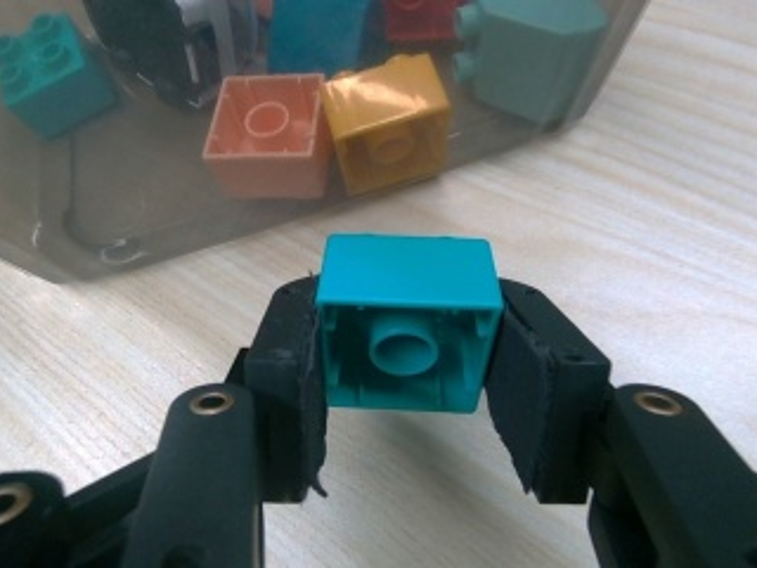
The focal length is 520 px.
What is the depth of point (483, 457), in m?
0.13
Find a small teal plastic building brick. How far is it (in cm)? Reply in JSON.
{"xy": [410, 297], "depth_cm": 8.6}
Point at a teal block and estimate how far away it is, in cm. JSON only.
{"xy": [523, 60], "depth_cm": 13.0}
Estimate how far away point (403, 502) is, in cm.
12.6
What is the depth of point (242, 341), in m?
0.15
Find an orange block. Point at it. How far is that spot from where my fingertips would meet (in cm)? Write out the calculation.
Where the fingertips would meet: at (399, 313), depth ≈ 11.2 cm
Orange block: at (266, 150), depth ≈ 13.0 cm
Ahead = object depth − fingertip depth = 13.0 − 11.2 = 1.8 cm
Right of the fingertips ≈ -3.2 cm
Down from the fingertips ≈ -4.0 cm
Straight-line distance = √(ahead² + right² + down²) = √(1.8² + (-3.2)² + (-4.0)²) = 5.4 cm
